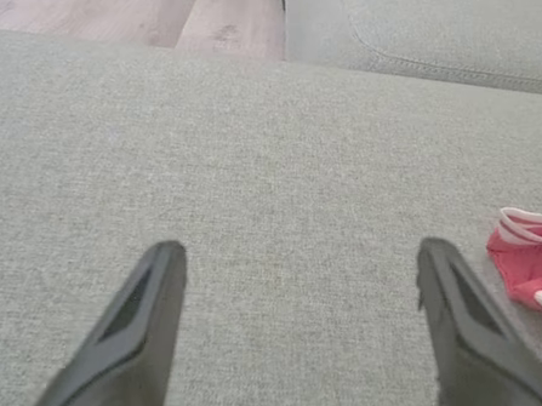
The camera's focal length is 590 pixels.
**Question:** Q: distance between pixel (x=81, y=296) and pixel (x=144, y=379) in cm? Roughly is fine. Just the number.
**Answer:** 14

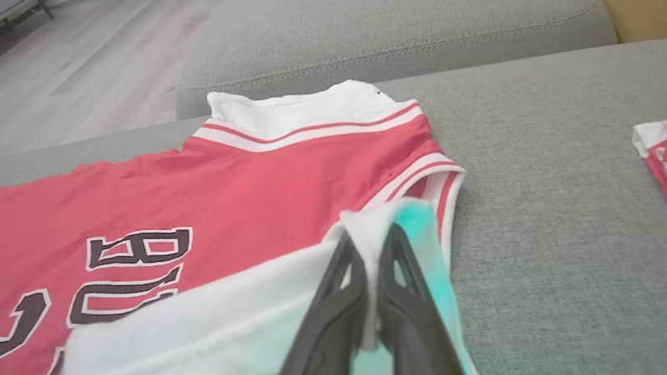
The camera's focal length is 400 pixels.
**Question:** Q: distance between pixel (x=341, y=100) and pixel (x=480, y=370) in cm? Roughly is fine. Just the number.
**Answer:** 21

